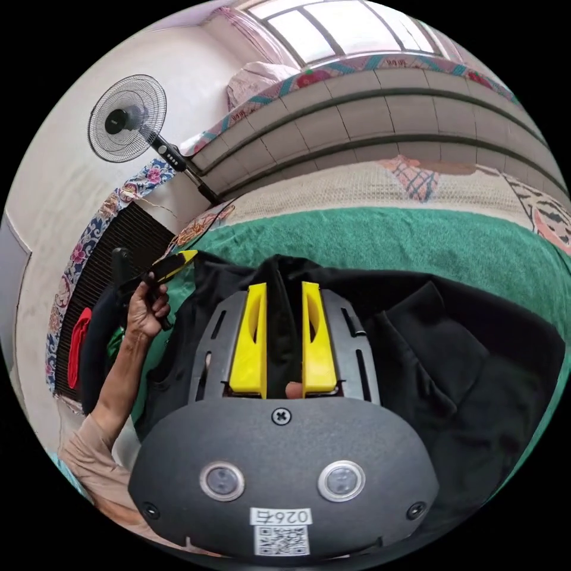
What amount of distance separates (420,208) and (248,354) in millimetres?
362

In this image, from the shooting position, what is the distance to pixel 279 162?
97.6 cm

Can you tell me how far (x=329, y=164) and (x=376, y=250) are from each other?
0.990m

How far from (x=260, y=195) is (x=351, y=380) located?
718mm

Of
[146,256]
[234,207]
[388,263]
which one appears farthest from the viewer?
[146,256]

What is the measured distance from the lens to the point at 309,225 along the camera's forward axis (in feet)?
1.124

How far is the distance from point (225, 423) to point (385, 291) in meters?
0.202

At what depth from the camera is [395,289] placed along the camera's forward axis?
0.179 meters

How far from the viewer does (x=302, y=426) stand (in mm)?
42

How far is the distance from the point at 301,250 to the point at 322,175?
13.99 inches

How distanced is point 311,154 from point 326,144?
0.407 ft

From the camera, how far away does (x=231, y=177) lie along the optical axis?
120.6 cm

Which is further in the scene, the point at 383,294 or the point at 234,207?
the point at 234,207

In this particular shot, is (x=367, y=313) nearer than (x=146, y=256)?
Yes

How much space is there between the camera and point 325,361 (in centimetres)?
6.9

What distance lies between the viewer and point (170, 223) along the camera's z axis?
1.113m

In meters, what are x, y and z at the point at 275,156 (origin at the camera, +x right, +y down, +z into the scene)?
(-0.091, -0.920, 0.941)

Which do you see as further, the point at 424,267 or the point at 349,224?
the point at 349,224

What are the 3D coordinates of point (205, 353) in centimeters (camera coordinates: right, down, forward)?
(-4.0, 3.0, 7.1)

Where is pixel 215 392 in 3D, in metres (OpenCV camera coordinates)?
(-0.029, 0.041, 0.056)

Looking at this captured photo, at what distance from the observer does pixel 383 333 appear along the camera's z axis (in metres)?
0.172

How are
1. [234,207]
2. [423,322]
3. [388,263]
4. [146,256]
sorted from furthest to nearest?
[146,256], [234,207], [388,263], [423,322]

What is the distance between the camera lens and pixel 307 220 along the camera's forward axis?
0.354 m
